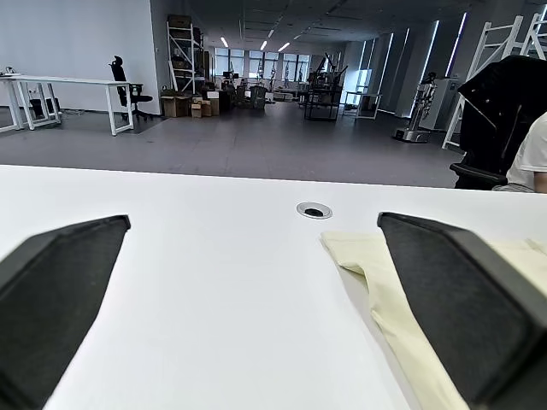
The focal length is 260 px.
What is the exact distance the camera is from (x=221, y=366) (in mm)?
216

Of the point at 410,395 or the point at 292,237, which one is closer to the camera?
the point at 410,395

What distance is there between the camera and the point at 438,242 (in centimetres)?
6.8

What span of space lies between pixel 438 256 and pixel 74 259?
97 millimetres

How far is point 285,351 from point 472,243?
20.8 centimetres

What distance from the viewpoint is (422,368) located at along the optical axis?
0.222 m

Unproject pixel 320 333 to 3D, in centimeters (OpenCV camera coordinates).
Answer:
(4.7, 11.3, 25.0)

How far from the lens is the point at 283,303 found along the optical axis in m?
0.280

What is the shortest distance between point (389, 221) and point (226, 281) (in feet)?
0.795

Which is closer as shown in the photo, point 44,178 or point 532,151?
point 44,178

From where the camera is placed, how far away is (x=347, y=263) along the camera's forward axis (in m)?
0.338

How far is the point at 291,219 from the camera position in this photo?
445 mm

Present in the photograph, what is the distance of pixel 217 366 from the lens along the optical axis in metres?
0.215

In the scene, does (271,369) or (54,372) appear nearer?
(54,372)

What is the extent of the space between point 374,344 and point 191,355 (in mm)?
166

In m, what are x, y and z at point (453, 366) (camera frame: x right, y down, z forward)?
(0.043, 0.036, 0.062)

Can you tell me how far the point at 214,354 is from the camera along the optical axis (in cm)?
22.4

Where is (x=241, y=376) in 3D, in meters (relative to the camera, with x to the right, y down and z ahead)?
(-0.025, 0.130, 0.210)

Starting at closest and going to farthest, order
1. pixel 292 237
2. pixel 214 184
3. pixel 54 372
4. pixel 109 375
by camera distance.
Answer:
1. pixel 54 372
2. pixel 109 375
3. pixel 292 237
4. pixel 214 184

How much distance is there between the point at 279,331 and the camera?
24.9cm

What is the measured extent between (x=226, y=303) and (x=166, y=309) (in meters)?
0.060

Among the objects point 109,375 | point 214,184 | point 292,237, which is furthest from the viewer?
point 214,184

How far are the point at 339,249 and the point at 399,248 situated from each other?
0.294 m
